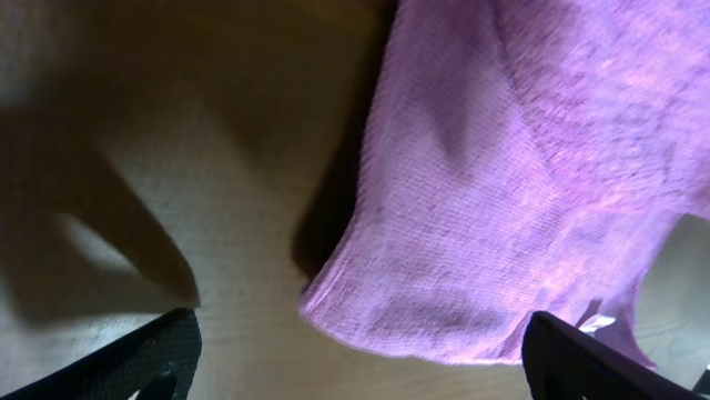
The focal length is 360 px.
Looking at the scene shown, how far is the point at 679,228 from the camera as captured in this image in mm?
290

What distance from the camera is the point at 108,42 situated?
7.2 cm

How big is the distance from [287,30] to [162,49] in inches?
1.13

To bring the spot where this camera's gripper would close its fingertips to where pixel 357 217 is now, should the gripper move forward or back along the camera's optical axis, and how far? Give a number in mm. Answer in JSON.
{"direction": "forward", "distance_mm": 18}

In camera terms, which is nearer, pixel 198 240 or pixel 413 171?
pixel 198 240

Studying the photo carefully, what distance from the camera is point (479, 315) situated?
17.3 centimetres

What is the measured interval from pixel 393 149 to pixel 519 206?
0.075 metres

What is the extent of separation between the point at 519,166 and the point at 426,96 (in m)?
0.058

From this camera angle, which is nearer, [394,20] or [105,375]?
[105,375]

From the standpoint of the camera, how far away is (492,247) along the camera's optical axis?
15.8 cm

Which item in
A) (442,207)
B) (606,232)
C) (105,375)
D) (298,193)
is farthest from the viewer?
(606,232)

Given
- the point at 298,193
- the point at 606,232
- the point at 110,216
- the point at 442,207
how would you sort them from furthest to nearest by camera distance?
the point at 606,232, the point at 442,207, the point at 298,193, the point at 110,216

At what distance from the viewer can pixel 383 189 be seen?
0.383ft

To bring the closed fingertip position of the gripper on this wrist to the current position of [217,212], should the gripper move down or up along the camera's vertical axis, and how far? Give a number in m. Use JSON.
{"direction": "up", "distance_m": 0.030}

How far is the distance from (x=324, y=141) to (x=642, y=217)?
9.24 inches

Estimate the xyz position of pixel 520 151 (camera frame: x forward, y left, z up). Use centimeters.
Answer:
(14.3, -6.5, 2.0)

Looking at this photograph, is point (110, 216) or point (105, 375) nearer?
point (105, 375)

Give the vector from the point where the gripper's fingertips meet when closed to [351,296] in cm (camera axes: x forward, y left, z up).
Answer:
(2.9, 0.1, 0.1)

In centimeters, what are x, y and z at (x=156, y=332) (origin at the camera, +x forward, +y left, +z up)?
(7.8, 4.4, -2.9)

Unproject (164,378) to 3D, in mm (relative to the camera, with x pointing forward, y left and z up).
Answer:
(82, 45, -41)

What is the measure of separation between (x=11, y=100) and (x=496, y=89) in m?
0.130

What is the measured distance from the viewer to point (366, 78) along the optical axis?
0.103 meters

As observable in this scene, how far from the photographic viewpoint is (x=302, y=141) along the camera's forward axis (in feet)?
0.330

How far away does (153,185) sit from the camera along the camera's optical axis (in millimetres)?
86

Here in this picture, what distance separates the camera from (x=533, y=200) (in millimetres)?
159

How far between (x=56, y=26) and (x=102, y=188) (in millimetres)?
33

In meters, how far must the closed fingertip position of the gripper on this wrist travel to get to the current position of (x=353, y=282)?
0.028
